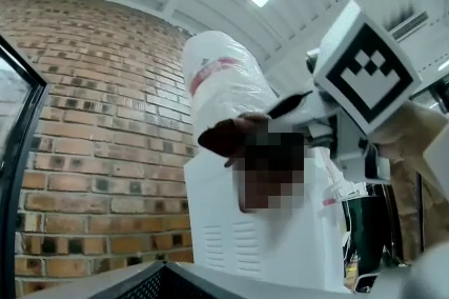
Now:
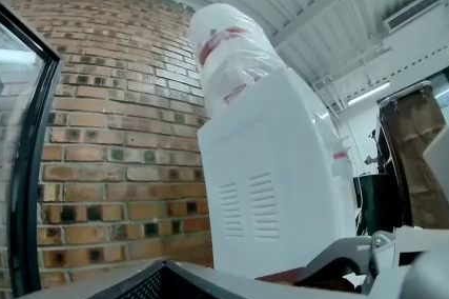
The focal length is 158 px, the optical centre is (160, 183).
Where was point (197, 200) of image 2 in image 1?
[182, 232]
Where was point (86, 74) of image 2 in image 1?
[76, 97]
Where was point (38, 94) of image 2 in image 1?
[23, 118]
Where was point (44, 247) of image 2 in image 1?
[24, 278]
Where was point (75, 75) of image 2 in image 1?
[64, 98]
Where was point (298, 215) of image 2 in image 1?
[281, 267]
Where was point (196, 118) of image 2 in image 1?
[184, 146]
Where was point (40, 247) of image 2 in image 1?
[19, 278]
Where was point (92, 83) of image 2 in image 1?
[80, 108]
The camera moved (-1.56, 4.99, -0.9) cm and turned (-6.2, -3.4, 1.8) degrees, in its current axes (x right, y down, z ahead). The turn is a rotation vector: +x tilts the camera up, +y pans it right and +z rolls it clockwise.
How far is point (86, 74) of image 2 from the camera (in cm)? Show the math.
Same point in image 1: (76, 97)
Lens distortion: too large to triangulate
Depth by eye ≈ 50.5 cm
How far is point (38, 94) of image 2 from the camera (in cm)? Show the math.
Same point in image 1: (23, 118)
Lens distortion: too large to triangulate
Depth by eye ≈ 28.0 cm
